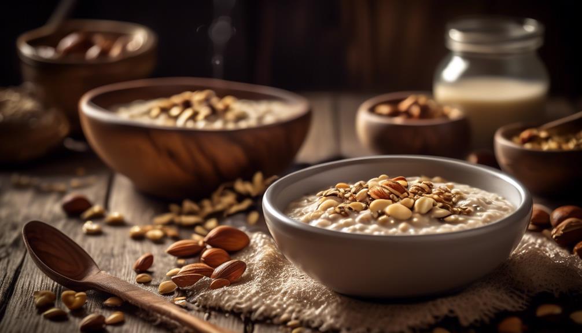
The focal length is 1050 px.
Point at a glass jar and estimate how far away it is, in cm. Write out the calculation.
Location: (492, 73)
Edge pixels: (487, 147), (497, 17)
Size in the image = √((497 − 487)² + (147 − 17)²) = 130 px
Physical size ≈ 10.3 cm
Depth = focal length × physical size / size in the image = 1050 × 10.3 / 130 = 83.2 cm
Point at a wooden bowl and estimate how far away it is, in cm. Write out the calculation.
Location: (189, 145)
Edge pixels: (84, 133), (301, 143)
Size in the image = √((301 − 84)² + (143 − 133)²) = 217 px
Physical size ≈ 14.8 cm
Depth = focal length × physical size / size in the image = 1050 × 14.8 / 217 = 71.6 cm
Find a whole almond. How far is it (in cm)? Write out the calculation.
Location: (227, 238)
Edge pixels: (205, 237), (250, 240)
Size in the image = √((250 − 205)² + (240 − 237)²) = 45 px
Physical size ≈ 2.7 cm
Depth = focal length × physical size / size in the image = 1050 × 2.7 / 45 = 63.0 cm
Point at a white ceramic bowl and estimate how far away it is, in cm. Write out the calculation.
Location: (402, 251)
Edge pixels: (269, 230), (523, 232)
Size in the image = √((523 − 269)² + (232 − 230)²) = 254 px
Physical size ≈ 12.9 cm
Depth = focal length × physical size / size in the image = 1050 × 12.9 / 254 = 53.3 cm
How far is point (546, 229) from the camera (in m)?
0.65
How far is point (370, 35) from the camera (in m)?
1.08
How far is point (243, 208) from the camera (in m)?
0.69
